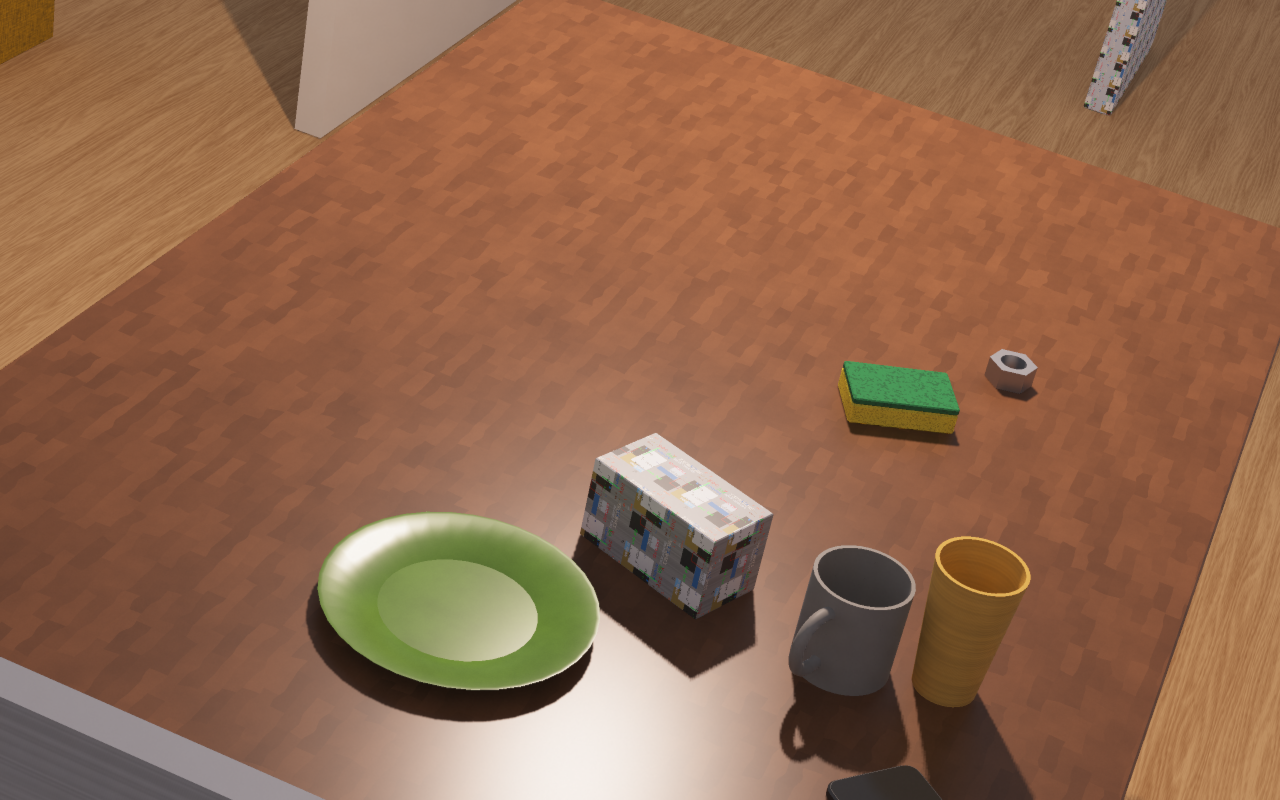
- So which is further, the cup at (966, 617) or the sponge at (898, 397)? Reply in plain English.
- The sponge.
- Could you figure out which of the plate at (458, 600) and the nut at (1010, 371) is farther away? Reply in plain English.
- It's the nut.
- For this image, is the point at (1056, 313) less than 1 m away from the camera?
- no
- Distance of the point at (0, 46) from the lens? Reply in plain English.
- Around 4.09 m.
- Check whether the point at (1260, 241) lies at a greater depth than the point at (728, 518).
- yes
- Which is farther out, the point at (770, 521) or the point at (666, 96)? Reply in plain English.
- It's the point at (666, 96).
